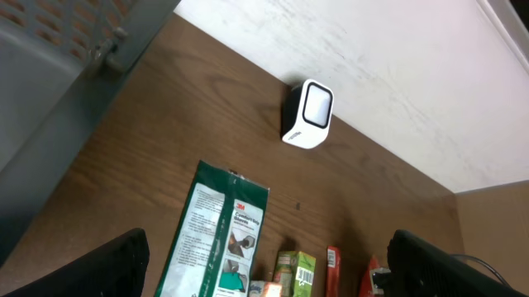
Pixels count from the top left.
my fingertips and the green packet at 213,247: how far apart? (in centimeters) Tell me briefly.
About 33 cm.

